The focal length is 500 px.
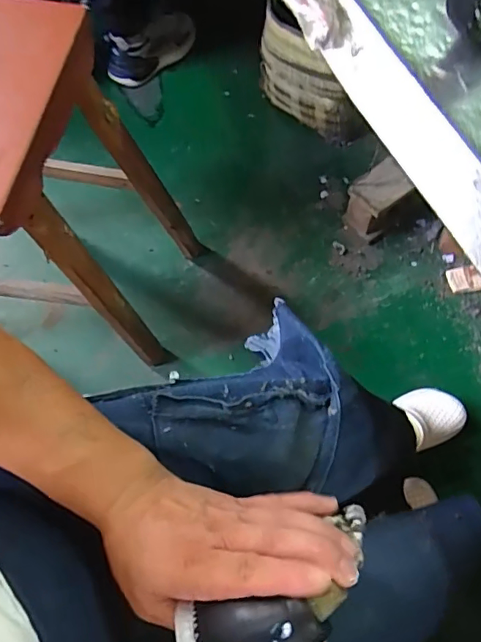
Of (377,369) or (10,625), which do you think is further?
(377,369)

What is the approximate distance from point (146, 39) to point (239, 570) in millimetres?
1371

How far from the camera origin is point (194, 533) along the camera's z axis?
30.3 centimetres

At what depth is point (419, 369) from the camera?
1.05 m

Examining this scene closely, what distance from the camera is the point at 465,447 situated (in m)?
1.00

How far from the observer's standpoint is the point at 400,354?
1069mm

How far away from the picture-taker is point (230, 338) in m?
1.14

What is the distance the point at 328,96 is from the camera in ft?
3.98

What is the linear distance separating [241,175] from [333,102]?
283mm

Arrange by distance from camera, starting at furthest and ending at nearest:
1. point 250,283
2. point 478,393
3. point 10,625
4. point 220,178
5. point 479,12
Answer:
point 220,178
point 250,283
point 478,393
point 479,12
point 10,625

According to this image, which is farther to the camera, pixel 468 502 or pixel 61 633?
pixel 468 502

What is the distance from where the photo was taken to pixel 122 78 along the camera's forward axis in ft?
4.56

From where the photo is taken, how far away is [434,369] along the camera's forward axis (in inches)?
41.18

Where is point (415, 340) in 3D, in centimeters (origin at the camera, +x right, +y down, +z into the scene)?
(39.2, 4.6, 108.0)

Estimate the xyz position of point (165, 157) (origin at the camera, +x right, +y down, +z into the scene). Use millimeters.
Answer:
(-184, -410, 1339)

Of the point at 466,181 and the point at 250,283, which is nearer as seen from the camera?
the point at 466,181

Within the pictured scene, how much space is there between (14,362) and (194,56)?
132.3 cm

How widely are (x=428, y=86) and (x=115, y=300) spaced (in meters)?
0.63

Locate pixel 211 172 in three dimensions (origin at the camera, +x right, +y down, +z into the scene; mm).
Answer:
(-70, -381, 1352)

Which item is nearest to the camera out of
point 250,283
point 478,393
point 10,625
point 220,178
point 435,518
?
point 10,625

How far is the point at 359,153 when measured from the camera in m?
1.26

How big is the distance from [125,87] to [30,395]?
48.94 inches

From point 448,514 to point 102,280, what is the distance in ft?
2.10
